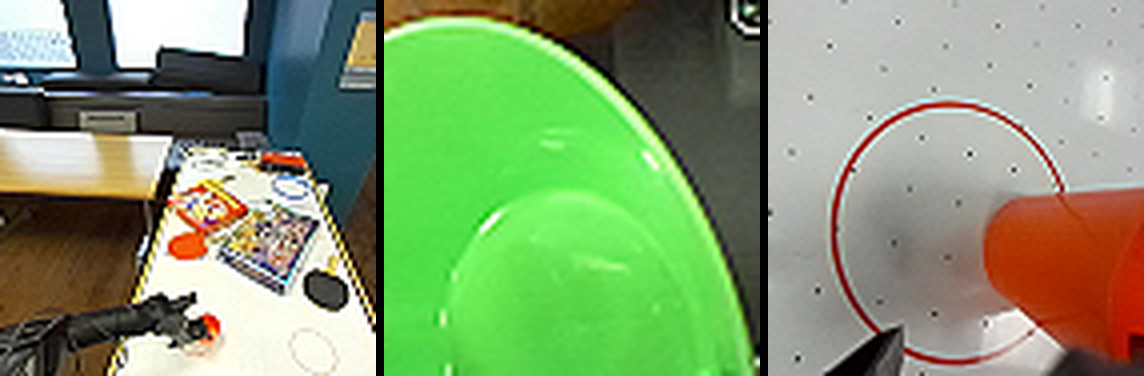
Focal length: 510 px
What is the distance between the camera and the spot at pixel x=695, y=64?
A. 0.248 metres
B. 0.522 metres
B
Estimate the camera's range to the light green bowl @ x=459, y=255.
A. 0.199 metres
B. 0.284 metres
C. 0.139 metres
D. 0.405 metres
A
Let me know the depth of the spot at pixel x=409, y=350.
A. 0.113 metres
B. 0.336 metres
C. 0.066 metres
D. 0.195 metres
D
Find the distance between the spot at pixel x=476, y=362 and the camera.
A. 0.499 metres
B. 0.308 metres
C. 0.810 metres
D. 0.189 metres
D
What's the depth of the spot at pixel x=515, y=154 in this frame?
A. 0.351 metres
B. 0.181 metres
B
Which of these two is further from the camera: the spot at pixel x=740, y=41, the spot at pixel x=437, y=148?
A. the spot at pixel x=740, y=41
B. the spot at pixel x=437, y=148
A
Depth reading at the spot at pixel x=628, y=305?
A. 0.163 metres
B. 0.324 metres
A
How much distance lies between the light green bowl @ x=459, y=255 and the spot at pixel x=515, y=154, point to point?
A. 0.083 metres
B. 0.147 metres
C. 0.047 metres
C
